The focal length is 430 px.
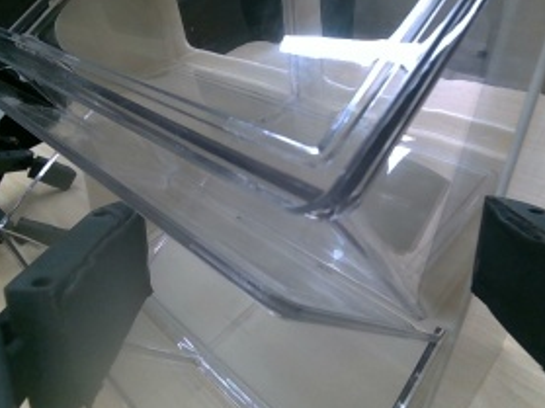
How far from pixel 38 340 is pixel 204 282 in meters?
0.26

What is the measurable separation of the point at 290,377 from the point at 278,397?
0.01m

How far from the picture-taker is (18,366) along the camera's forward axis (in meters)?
0.07

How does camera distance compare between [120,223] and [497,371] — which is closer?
[120,223]

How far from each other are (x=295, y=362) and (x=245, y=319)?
47 mm

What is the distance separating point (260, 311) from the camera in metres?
0.29

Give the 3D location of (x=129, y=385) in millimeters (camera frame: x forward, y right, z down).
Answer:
(266, -88, 113)

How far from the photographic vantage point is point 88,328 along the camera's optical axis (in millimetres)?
73

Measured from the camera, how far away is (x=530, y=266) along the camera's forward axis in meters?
0.08

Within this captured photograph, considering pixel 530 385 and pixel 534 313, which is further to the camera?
pixel 530 385

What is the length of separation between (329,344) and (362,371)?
0.03 metres

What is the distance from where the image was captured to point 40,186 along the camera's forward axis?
450 mm

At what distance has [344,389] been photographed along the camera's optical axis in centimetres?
24.5

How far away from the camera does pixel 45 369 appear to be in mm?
68

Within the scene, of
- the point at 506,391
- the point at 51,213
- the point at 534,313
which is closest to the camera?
the point at 534,313

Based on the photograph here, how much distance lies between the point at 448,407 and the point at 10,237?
33.4 centimetres

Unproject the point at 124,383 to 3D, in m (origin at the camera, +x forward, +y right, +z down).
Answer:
(0.268, -0.093, 0.112)

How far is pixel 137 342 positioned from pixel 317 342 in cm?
12.1

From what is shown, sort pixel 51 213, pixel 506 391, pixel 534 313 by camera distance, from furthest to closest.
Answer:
pixel 51 213 > pixel 506 391 > pixel 534 313

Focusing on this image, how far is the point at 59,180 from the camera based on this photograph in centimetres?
43.6

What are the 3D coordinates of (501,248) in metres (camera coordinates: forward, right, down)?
(0.087, 0.047, 0.009)

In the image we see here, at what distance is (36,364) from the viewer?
0.07m

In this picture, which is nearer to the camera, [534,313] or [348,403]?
[534,313]
